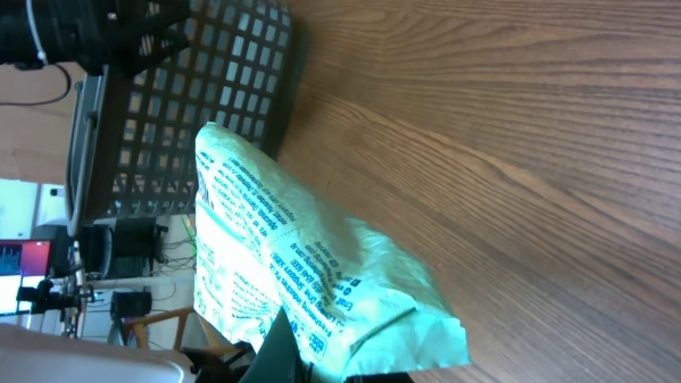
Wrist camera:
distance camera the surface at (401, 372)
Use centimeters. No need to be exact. 6 centimeters.
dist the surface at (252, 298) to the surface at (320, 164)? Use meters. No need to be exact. 0.45 meters.
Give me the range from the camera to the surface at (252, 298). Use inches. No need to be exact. 4 inches.
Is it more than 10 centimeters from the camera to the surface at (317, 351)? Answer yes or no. No.
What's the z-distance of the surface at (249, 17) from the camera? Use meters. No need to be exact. 0.51 meters.
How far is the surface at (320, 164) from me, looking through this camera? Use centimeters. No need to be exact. 54 centimeters.
